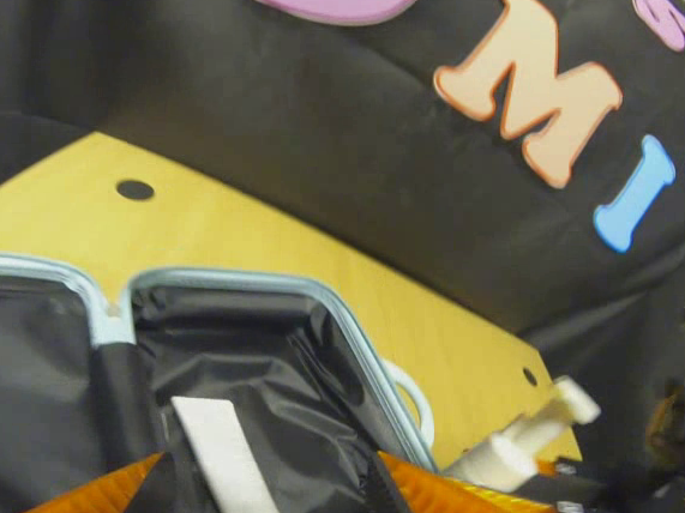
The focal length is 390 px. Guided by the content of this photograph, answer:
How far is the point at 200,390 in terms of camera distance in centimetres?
27.6

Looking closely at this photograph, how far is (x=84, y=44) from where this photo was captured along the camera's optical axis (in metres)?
0.399

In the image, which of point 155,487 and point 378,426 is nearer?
point 155,487

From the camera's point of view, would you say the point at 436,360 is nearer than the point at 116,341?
No

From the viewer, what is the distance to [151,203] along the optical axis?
18.85 inches

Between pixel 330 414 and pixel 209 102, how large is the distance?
49.4 centimetres

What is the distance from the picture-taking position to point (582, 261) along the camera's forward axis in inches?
27.89

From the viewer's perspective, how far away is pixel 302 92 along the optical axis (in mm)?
496

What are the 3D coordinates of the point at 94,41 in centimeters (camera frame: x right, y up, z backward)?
(-34.1, 39.1, -40.0)

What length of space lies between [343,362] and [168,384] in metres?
0.172

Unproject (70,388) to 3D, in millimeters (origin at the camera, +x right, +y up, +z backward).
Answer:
(-171, -92, -184)

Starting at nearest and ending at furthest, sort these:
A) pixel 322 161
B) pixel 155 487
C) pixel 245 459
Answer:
pixel 155 487
pixel 245 459
pixel 322 161

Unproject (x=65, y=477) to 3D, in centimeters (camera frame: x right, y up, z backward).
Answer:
(-15.8, -14.3, -14.3)

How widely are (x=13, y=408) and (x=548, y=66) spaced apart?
76.5cm

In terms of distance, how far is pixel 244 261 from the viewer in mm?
491

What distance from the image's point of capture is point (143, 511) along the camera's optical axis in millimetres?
81

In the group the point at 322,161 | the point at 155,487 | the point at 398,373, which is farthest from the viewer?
the point at 322,161

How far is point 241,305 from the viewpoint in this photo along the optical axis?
0.332m

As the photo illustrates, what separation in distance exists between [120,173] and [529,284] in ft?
2.582

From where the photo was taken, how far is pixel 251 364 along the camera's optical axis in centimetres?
32.9

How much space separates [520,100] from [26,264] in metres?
0.647

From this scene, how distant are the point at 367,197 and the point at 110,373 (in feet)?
1.629

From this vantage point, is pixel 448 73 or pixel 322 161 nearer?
pixel 448 73
